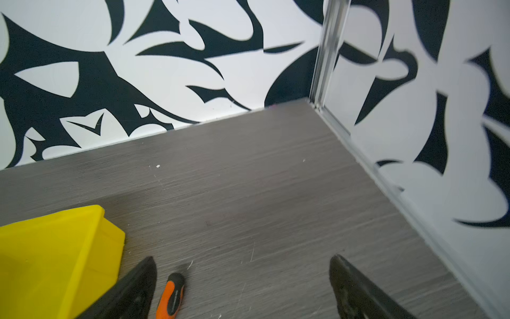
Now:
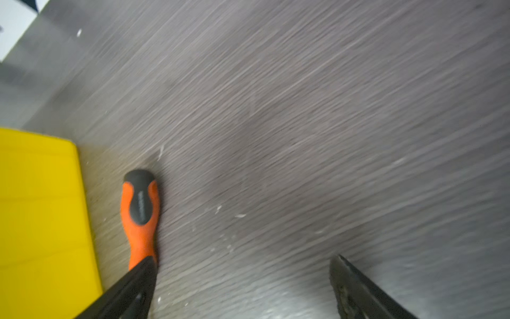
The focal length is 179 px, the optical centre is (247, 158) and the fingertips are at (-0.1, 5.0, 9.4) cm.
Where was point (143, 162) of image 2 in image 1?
[175, 267]
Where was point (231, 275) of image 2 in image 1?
out of view
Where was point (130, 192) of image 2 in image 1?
[172, 289]
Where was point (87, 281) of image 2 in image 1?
out of view
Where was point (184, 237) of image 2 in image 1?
out of view
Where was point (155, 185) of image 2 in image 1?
[183, 288]
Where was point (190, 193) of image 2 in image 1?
[203, 300]
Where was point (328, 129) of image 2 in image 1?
[286, 284]
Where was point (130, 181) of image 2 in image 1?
[173, 281]
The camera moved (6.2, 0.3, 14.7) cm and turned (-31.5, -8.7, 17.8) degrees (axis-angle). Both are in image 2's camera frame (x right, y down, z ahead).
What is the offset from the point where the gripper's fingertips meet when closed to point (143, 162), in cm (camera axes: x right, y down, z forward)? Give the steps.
Match in image 1: (175, 267)
Lens distortion: small
Without the rotation = (175, 267) rotated by (31.5, 8.7, -17.8) degrees = (230, 166)
Shift in x = 230 - 143 = 87 px
Pixels from centre = 230 - 247 = -17 px
Depth = (focal length · move right - pixels from centre · move ahead) / shift = (179 · 6.2 - (-17) · 14.7) / 87 = (1109.8 - (-249.9)) / 87 = 1359.7 / 87 = 15.6 cm
Right of the camera = (x - centre x) · depth / focal length = (143 - 247) · 15.6 / 179 = -9.1 cm
Down from the camera = (y - centre y) · depth / focal length = (162 - 158) · 15.6 / 179 = 0.3 cm
Offset = (right, down, depth) - fingertips = (-9.1, 0.3, 15.6) - (-0.1, 5.0, 9.4) = (-9.0, -4.7, 6.2) cm
Between the fingers? no
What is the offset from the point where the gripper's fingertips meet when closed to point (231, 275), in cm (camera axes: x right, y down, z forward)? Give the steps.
Match in image 1: out of view, so can't triangulate
Estimated depth ≈ 12.5 cm
Right of the camera ≈ -1.1 cm
Down from the camera ≈ 7.6 cm
Offset = (right, down, depth) - fingertips = (-1.1, 7.6, 12.5) - (-0.1, 5.0, 9.4) = (-1.0, 2.6, 3.1) cm
Between the fingers? no
